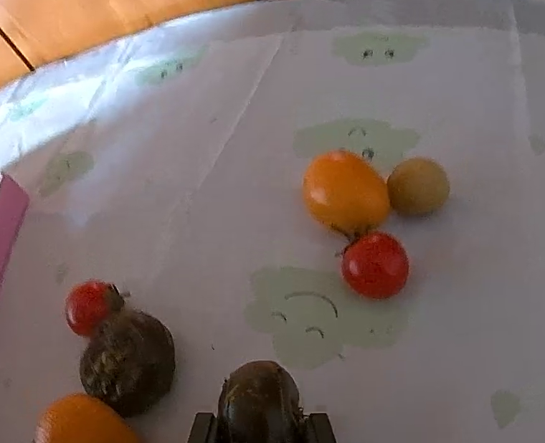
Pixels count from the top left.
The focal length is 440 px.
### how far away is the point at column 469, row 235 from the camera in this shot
Its depth is about 17.3 centimetres.

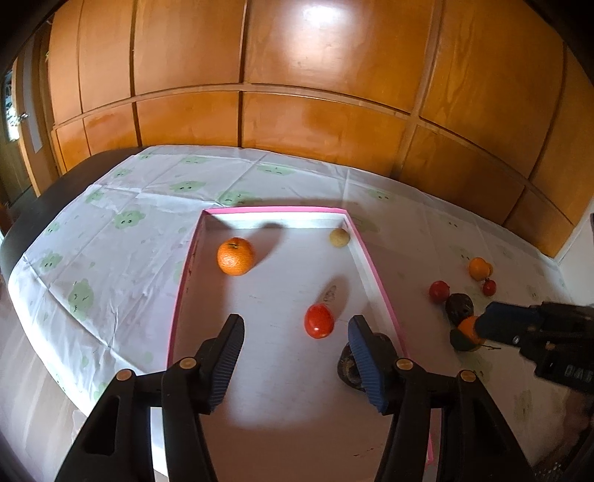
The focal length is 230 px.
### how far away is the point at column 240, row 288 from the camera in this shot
Its depth is about 22.1 centimetres.

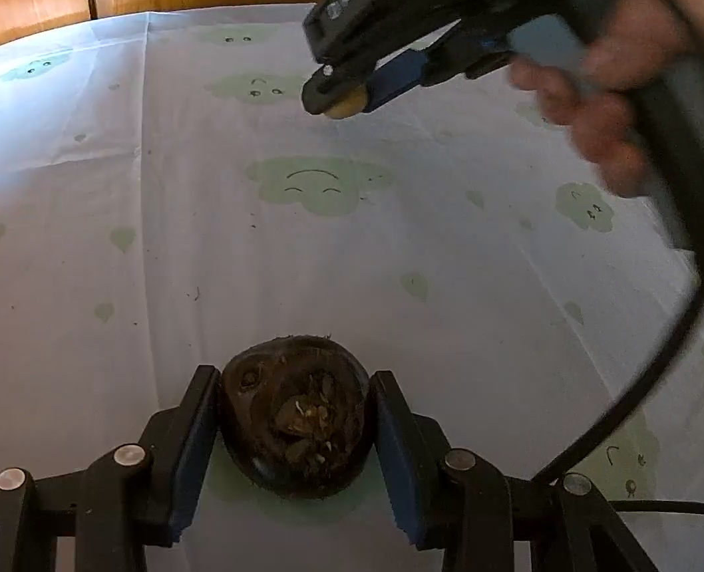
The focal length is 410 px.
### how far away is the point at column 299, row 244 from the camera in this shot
Its depth is about 16.1 centimetres.

